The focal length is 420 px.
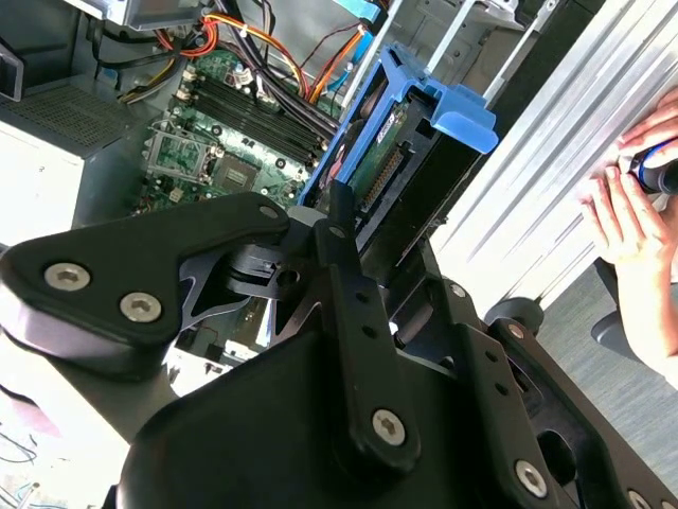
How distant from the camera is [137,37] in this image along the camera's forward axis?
1.328 feet

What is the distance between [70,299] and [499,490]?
0.242 ft

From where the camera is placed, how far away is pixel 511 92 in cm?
26.2

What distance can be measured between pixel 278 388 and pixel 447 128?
85mm

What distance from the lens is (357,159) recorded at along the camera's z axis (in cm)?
14.5

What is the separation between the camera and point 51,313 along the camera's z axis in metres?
0.062

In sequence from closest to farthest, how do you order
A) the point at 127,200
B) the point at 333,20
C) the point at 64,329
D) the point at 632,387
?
1. the point at 64,329
2. the point at 333,20
3. the point at 127,200
4. the point at 632,387

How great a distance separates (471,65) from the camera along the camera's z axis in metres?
0.406

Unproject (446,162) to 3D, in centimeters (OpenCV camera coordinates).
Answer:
(3.2, -2.6, 12.3)

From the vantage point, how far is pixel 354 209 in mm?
136

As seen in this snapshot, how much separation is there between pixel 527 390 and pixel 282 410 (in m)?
0.067

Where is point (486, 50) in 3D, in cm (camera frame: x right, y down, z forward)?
(13.2, -17.9, 36.9)

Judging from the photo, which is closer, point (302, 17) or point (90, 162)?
point (90, 162)

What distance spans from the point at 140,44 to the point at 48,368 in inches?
17.11

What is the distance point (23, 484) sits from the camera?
7.311ft

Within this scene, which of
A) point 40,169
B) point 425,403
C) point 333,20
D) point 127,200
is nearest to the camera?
point 425,403

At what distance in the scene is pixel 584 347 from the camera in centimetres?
171.4

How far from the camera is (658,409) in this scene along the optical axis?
186.7 centimetres

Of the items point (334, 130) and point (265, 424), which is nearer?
point (265, 424)

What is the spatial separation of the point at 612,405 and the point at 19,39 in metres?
2.327

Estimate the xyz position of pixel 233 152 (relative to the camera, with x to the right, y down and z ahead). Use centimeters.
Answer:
(-11.2, -10.7, 45.1)

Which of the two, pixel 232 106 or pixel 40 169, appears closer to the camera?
pixel 40 169
